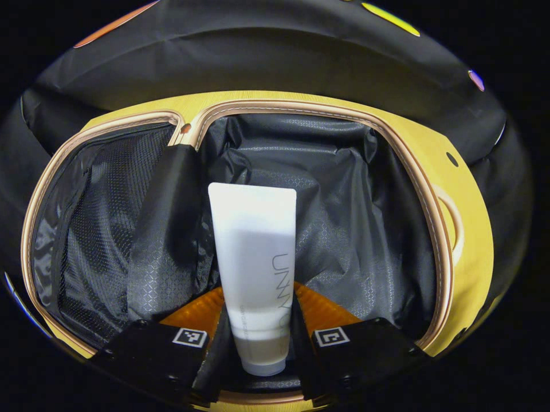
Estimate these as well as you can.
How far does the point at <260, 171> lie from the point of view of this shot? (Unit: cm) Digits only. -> 18.9
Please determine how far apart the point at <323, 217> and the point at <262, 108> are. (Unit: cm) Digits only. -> 14.4
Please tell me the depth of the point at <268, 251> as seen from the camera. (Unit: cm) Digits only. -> 8.7
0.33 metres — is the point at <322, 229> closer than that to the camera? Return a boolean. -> true
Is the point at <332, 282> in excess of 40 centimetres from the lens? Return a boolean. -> false
